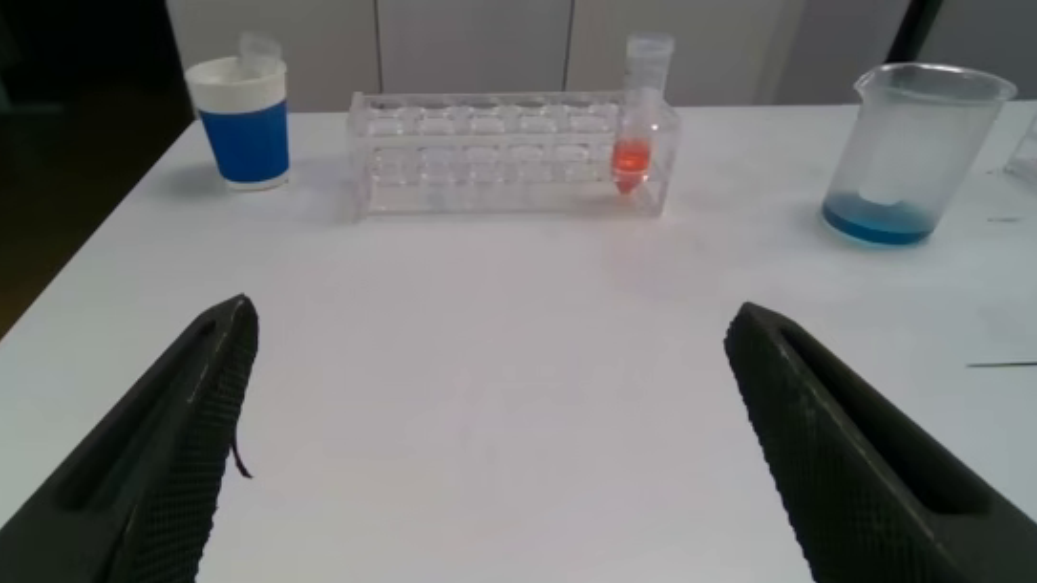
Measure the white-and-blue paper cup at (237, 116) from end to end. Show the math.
Physical size ≈ 10.8 cm
Edges: (235, 57), (240, 189)
Apparent size = √((240 − 235)² + (189 − 57)²) = 132 px
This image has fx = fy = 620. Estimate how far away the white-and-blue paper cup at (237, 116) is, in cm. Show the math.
Distance = focal length × physical size / apparent size = 620 × 10.8 / 132 = 50.7 cm
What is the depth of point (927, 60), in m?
1.467
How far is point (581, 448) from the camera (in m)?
0.297
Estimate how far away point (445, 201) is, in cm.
47.6
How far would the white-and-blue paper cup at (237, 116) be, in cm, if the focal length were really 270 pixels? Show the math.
Distance = focal length × physical size / apparent size = 270 × 10.8 / 132 = 22.1 cm
